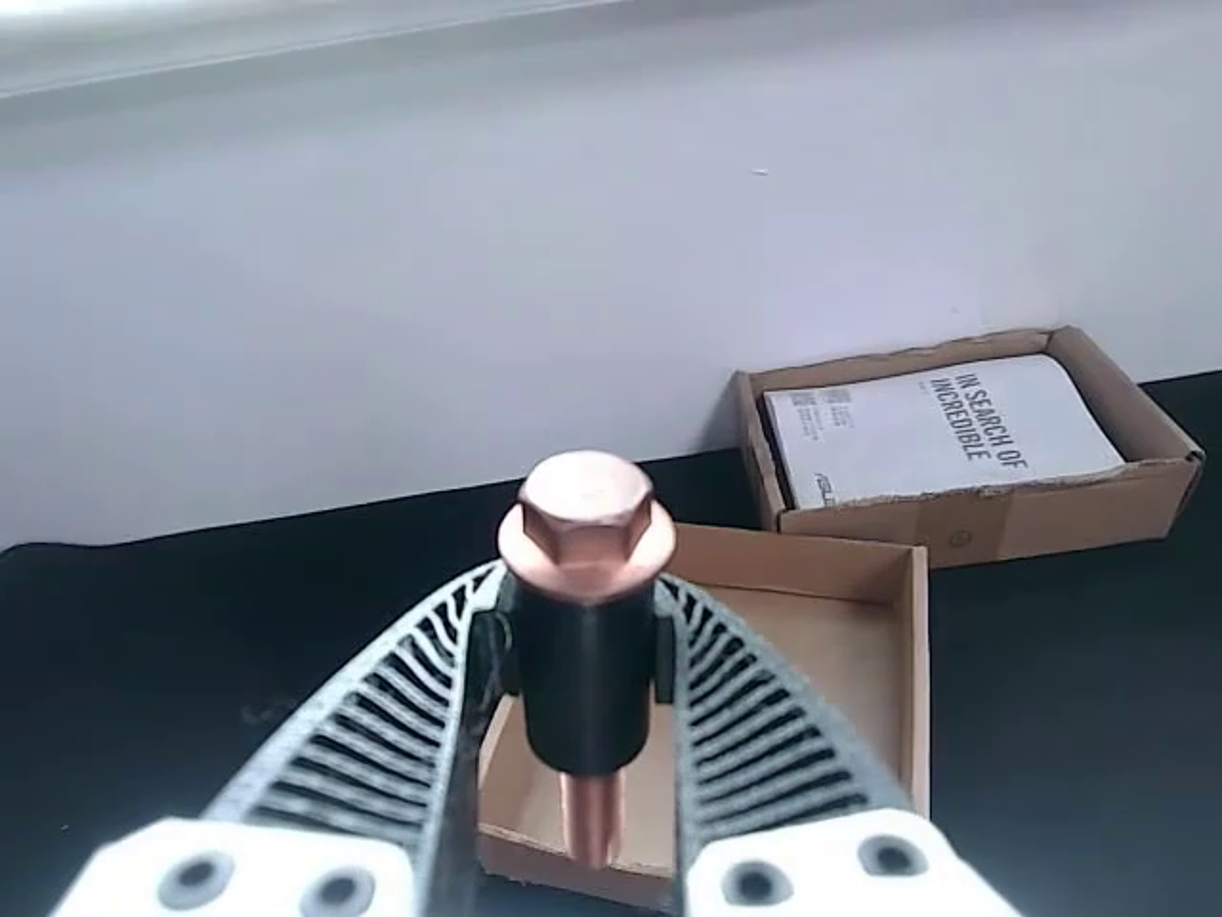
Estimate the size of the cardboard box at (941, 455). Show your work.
True span ≈ 18.5 cm
Endpoints: (753, 484), (1172, 421)
Apparent span = √((1172 − 753)² + (484 − 421)²) = 424 px
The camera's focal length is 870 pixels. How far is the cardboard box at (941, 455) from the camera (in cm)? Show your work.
Depth = focal length × true span / apparent span = 870 × 18.5 / 424 = 38.0 cm
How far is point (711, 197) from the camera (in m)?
0.40
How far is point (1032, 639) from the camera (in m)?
0.37
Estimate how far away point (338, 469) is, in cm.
48.9
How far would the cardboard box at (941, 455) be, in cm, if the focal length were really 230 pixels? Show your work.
Depth = focal length × true span / apparent span = 230 × 18.5 / 424 = 10.0 cm
